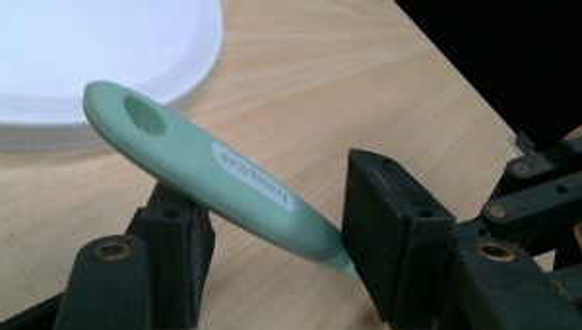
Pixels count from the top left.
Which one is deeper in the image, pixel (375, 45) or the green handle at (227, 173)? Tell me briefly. Pixel (375, 45) is further away.
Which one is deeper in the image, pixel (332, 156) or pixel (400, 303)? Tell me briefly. Pixel (332, 156) is further away.
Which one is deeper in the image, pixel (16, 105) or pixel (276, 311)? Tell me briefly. Pixel (276, 311) is further away.
